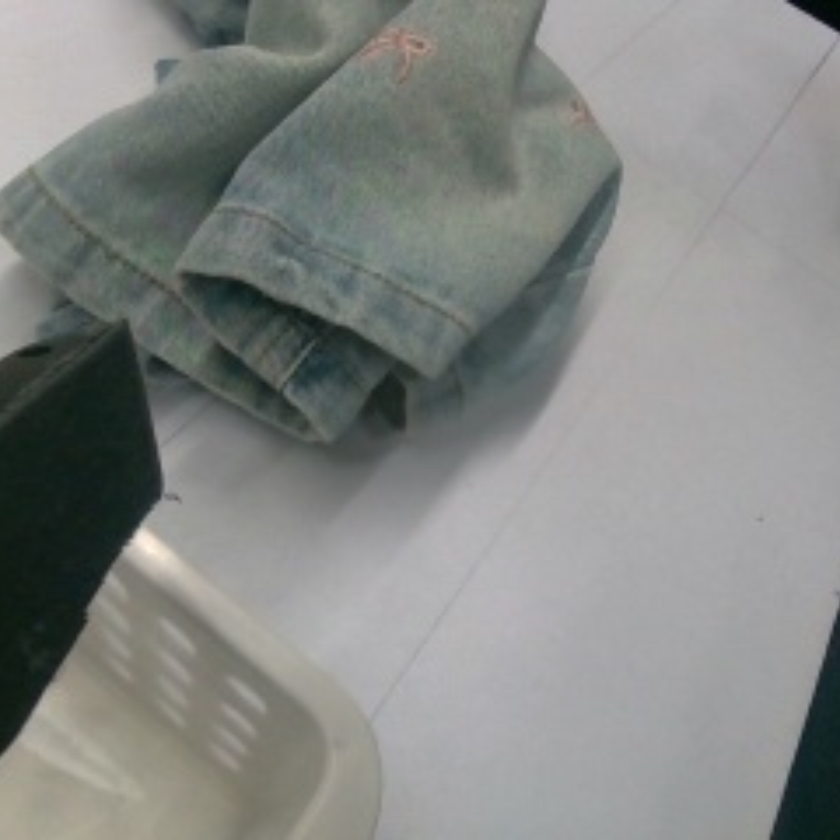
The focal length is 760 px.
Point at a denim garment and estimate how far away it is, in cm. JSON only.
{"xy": [334, 215], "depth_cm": 19.1}
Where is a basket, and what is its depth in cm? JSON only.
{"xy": [194, 740], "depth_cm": 16.2}
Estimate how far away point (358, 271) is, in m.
0.18
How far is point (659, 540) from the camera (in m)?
0.25
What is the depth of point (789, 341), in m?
0.32
